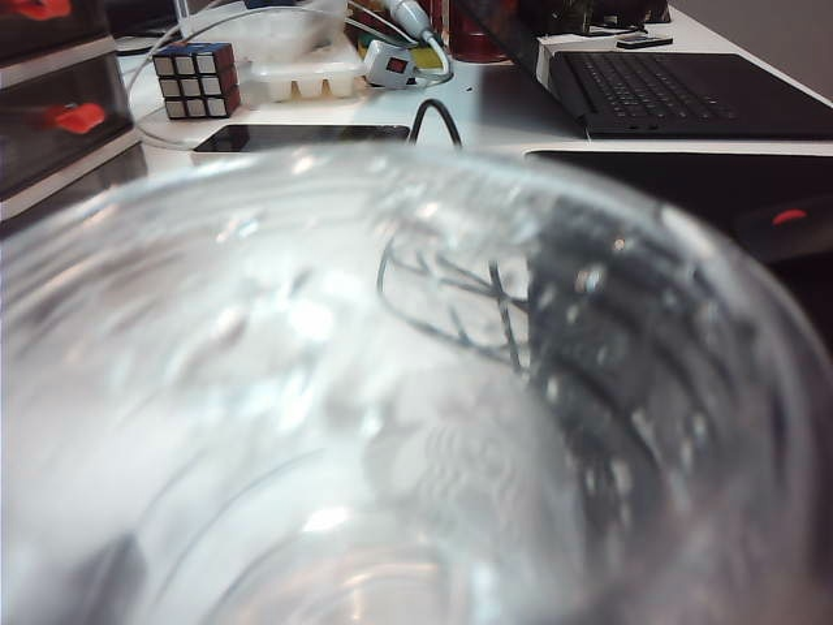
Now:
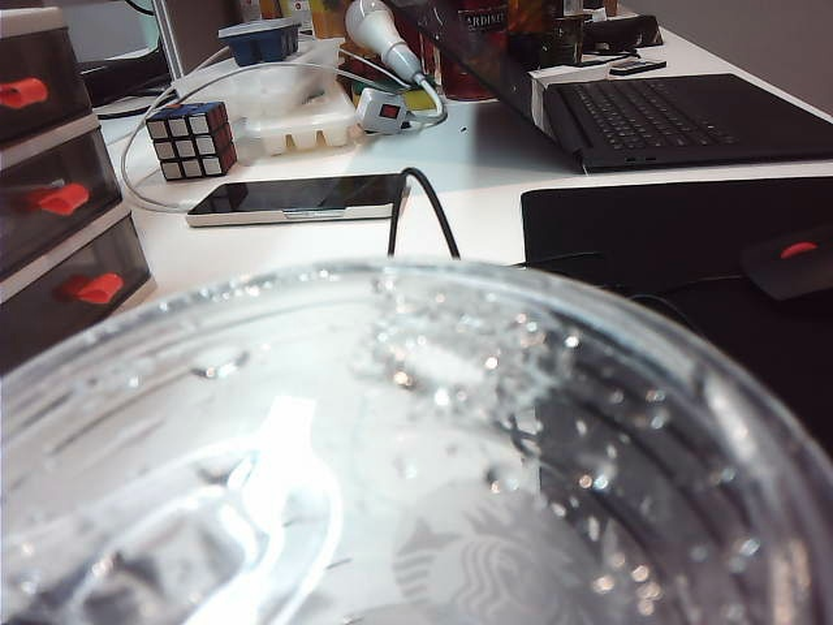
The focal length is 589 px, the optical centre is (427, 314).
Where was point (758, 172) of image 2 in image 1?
[755, 148]
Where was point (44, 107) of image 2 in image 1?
[65, 23]
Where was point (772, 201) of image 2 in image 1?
[767, 175]
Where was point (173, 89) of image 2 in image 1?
[177, 29]
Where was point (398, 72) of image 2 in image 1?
[407, 28]
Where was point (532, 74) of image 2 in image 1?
[541, 40]
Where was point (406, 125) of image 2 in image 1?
[412, 81]
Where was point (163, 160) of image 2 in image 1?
[167, 98]
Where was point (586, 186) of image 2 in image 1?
[589, 150]
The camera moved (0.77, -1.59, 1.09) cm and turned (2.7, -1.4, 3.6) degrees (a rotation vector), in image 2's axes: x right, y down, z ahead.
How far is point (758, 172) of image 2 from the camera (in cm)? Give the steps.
Match in image 1: (755, 148)
Lens distortion: small
Without the rotation = (755, 148) rotated by (-2.7, 1.4, -3.6) degrees = (759, 155)
Shift in y = 155 - 172 = -17 px
Pixels from centre = 155 - 314 = -159 px
Depth = (focal length * move down - pixels from centre * move ahead) / shift = (589 * (-1.59) - (-159) * 1.09) / (-17) = (-936.51 - (-173.31)) / (-17) = -763.2 / (-17) = 44.9 cm
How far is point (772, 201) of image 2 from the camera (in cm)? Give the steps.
Match in image 1: (767, 175)
Lens distortion: small
Without the rotation = (767, 175) rotated by (-2.7, 1.4, -3.6) degrees = (774, 181)
Shift in y = 181 - 201 = -20 px
Pixels from centre = 181 - 314 = -133 px
Depth = (focal length * move down - pixels from centre * move ahead) / shift = (589 * (-1.59) - (-133) * 1.09) / (-20) = (-936.51 - (-144.97)) / (-20) = -791.54 / (-20) = 39.6 cm
